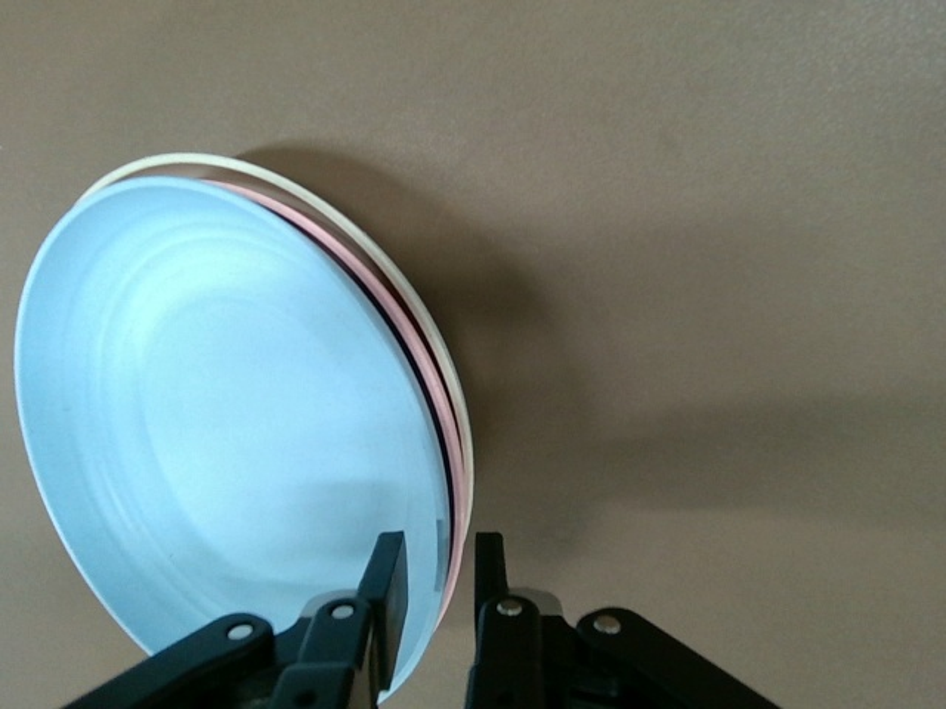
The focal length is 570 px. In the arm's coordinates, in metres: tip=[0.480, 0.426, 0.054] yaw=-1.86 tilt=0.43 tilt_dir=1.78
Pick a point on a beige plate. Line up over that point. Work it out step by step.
Beige plate: pixel (194, 157)
Spot straight below the gripper: (456, 540)
Gap right in the image ≈ -0.112 m
Gap up in the image ≈ 0.113 m
Image right, in the arm's axes = (cos(yaw), sin(yaw)) = (cos(-1.86), sin(-1.86)) = (-0.285, -0.958)
Image up, in the arm's axes = (-sin(yaw), cos(yaw)) = (0.958, -0.285)
Move = gap right × image right + gap up × image up = -0.112 × (-0.285, -0.958) + 0.113 × (0.958, -0.285) = (0.140, 0.075) m
Goal = tip + move = (0.480, 0.426) + (0.140, 0.075) = (0.620, 0.501) m
Length of the move = √(0.140² + 0.075²) = 0.159 m
Lined up to begin with (within 0.02 m)? 0.159 ≥ 0.02, so no
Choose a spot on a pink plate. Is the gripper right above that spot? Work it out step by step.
Pink plate: pixel (399, 312)
Spot straight below the gripper: (456, 540)
Gap right in the image ≈ -0.019 m
Gap up in the image ≈ 0.068 m
Image right, in the arm's axes = (cos(yaw), sin(yaw)) = (cos(-1.86), sin(-1.86)) = (-0.285, -0.958)
Image up, in the arm's axes = (-sin(yaw), cos(yaw)) = (0.958, -0.285)
Move = gap right × image right + gap up × image up = -0.019 × (-0.285, -0.958) + 0.068 × (0.958, -0.285) = (0.071, -0.001) m
Goal = tip + move = (0.480, 0.426) + (0.071, -0.001) = (0.551, 0.425) m
Length of the move = √(0.071² + (-0.001)²) = 0.071 m
Lined up (within 0.02 m)? 0.071 ≥ 0.02, so no
